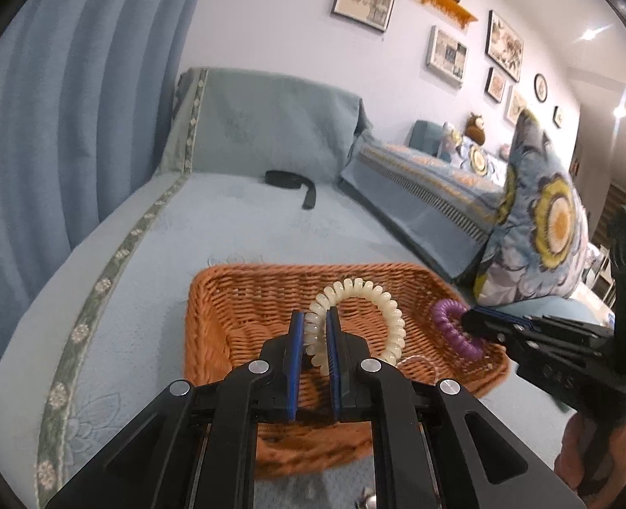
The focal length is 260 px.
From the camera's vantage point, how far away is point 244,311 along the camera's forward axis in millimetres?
255

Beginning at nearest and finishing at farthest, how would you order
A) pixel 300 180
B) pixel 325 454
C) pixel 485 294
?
pixel 325 454, pixel 485 294, pixel 300 180

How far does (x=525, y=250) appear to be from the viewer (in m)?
0.336

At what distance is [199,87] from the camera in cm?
78.5

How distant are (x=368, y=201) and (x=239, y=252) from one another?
581 mm

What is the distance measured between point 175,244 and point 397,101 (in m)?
1.306

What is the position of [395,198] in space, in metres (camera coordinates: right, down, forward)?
(0.248, -0.169, 0.731)

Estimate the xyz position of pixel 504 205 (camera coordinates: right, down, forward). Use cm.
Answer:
(35.8, -9.1, 37.4)

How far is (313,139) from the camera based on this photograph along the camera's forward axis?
977mm

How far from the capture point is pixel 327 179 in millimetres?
1037

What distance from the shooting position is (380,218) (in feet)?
2.548

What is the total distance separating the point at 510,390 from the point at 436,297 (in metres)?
0.183

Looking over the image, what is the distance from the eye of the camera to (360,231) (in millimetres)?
622

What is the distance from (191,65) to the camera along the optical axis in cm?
81.6

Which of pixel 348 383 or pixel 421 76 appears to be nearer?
pixel 348 383

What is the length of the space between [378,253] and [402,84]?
44.78 inches

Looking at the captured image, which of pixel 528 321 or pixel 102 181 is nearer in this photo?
pixel 528 321

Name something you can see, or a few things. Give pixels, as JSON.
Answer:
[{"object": "cream coil bracelet", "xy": [393, 312]}]
